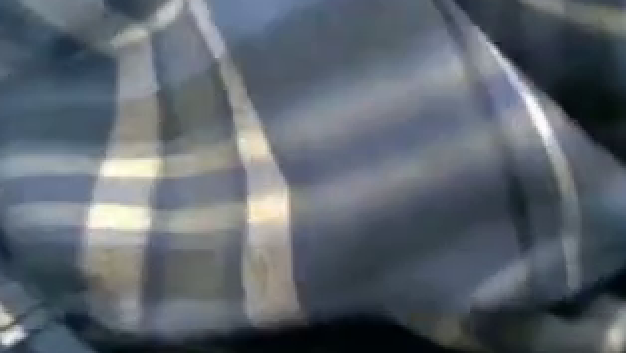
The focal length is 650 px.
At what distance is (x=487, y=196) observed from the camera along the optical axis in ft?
0.21

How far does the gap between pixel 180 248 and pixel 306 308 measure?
15mm

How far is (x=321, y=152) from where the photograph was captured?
66 mm

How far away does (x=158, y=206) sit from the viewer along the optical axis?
0.07m

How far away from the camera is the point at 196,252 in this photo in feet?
0.23

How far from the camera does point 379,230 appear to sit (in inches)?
2.56

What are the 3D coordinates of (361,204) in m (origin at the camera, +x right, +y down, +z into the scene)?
(0.005, 0.003, 0.065)

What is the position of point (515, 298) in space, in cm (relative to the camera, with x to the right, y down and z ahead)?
(2.1, 1.2, 6.4)

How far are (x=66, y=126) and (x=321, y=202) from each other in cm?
3.2

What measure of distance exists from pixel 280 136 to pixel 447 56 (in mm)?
19

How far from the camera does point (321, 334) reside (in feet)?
0.28

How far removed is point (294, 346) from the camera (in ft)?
0.26

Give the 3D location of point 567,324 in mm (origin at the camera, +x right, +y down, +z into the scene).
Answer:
(27, 16, 65)

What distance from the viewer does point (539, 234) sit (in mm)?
64

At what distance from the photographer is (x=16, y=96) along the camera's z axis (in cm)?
7.8
